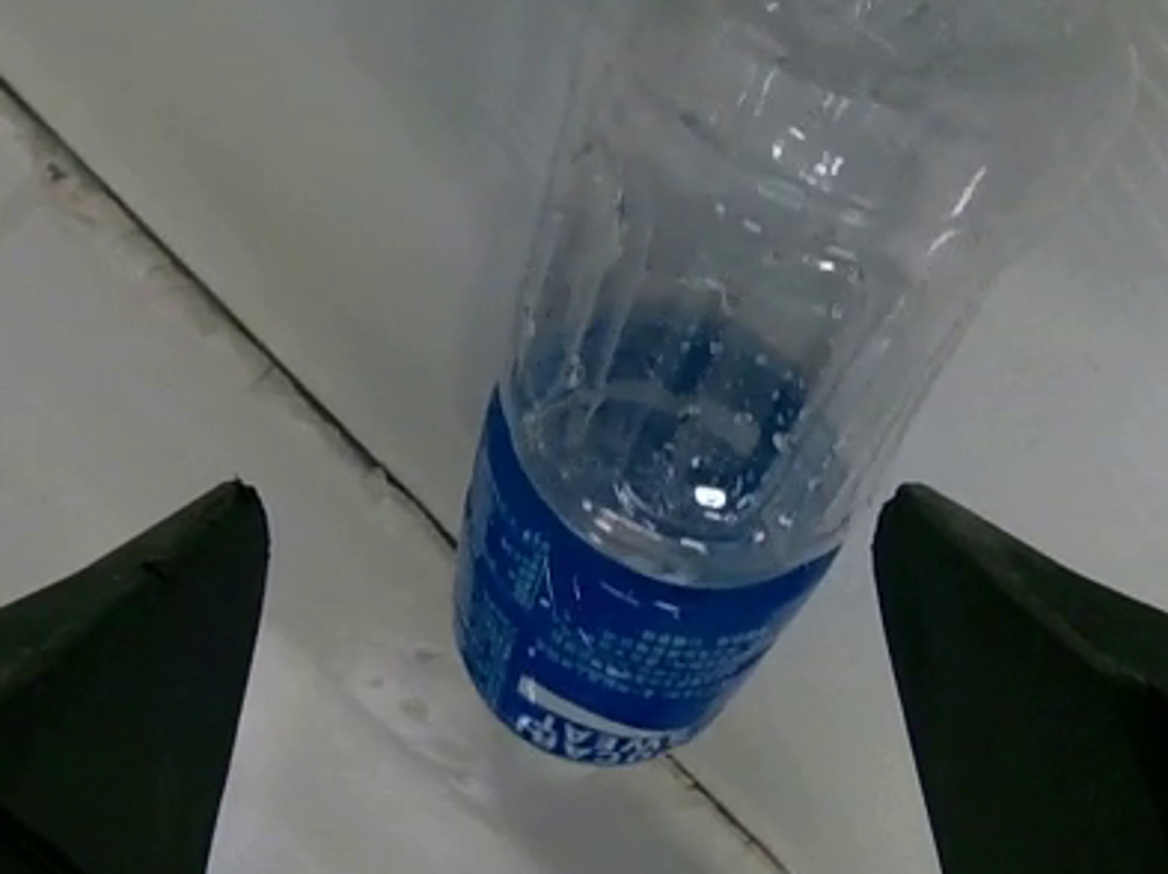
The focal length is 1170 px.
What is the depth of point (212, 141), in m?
0.245
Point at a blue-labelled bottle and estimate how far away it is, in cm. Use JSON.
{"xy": [851, 78], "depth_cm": 18.1}
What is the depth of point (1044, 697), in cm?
9.6
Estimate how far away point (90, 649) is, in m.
0.093
